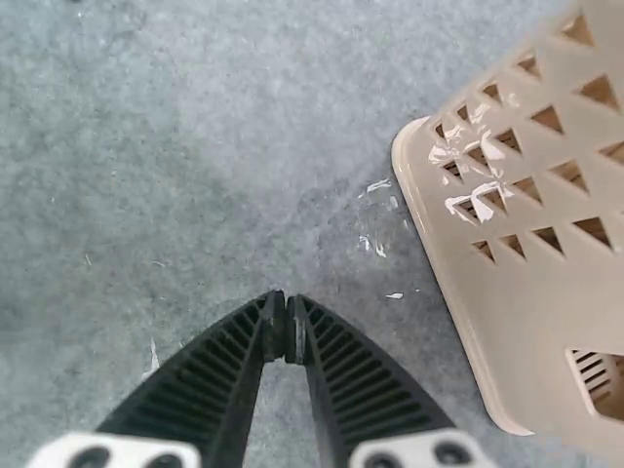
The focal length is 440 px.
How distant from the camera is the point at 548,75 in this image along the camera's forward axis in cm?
11.0

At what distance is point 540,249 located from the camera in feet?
0.43

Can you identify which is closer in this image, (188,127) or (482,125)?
(482,125)

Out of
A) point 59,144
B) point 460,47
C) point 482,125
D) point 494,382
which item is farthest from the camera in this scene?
point 460,47

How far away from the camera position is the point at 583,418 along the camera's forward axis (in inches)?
5.47

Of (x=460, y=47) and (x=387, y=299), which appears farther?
(x=460, y=47)

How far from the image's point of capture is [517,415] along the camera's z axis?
175 mm

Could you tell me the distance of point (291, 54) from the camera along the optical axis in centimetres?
19.2

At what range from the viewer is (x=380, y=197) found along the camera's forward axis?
0.19 metres

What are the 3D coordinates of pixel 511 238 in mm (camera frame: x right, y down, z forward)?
(61, 1, 142)

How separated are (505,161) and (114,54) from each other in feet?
0.49

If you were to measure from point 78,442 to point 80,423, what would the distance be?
3.62 inches

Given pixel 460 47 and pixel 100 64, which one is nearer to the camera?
pixel 100 64

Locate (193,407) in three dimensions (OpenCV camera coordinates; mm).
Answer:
(-25, 33, 85)

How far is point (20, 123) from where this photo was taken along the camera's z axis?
0.519 ft

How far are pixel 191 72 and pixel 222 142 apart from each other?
0.103 ft

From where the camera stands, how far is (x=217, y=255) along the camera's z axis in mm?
169

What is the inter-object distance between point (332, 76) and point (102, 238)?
116 mm

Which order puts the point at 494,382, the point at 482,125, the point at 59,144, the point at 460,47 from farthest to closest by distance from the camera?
the point at 460,47 → the point at 494,382 → the point at 59,144 → the point at 482,125

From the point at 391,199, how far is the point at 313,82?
62mm

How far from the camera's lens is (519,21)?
0.23 m

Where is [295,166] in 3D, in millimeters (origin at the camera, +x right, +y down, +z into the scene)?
(-11, -29, 184)

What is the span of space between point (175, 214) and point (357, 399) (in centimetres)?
10.9
